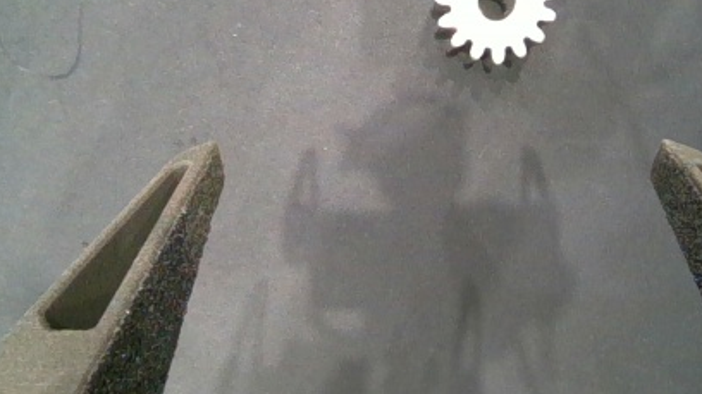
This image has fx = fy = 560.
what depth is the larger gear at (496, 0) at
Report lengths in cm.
Around 24.2 cm
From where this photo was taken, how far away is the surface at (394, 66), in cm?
Around 26.0 cm
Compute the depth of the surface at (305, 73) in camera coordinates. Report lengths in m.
Around 0.264 m
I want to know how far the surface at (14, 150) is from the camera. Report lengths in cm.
Around 28.4 cm
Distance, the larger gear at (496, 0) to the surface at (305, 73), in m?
Around 0.093 m
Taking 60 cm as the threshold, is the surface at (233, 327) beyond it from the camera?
No
